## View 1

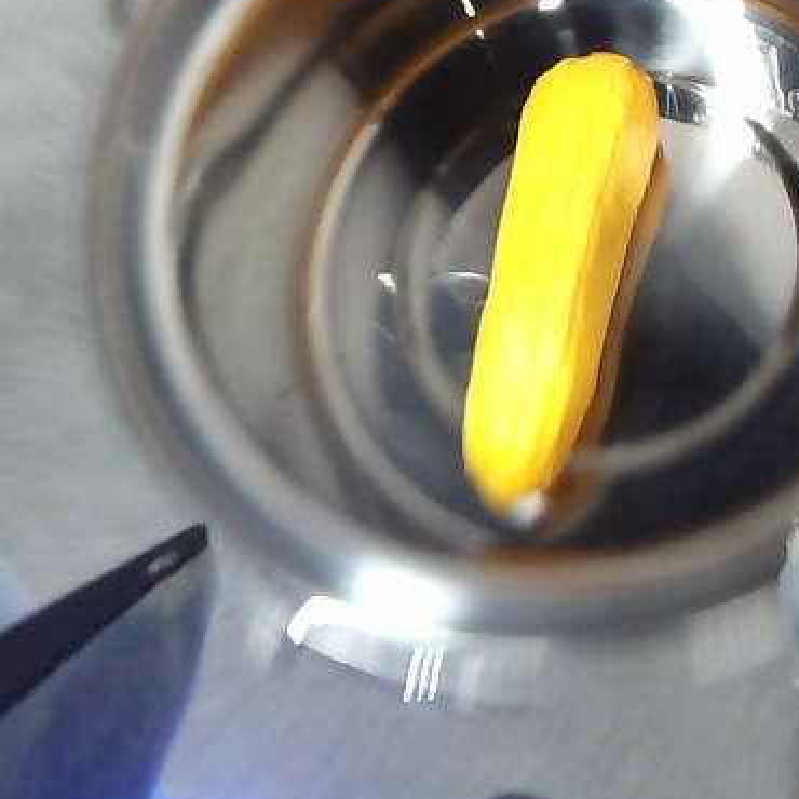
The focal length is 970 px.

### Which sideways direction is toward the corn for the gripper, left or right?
right

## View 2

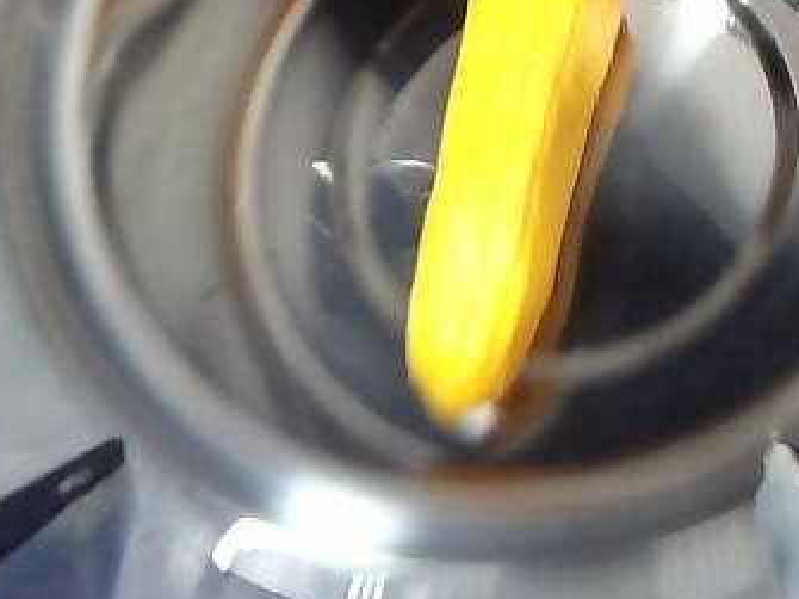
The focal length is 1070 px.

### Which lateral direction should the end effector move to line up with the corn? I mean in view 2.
right

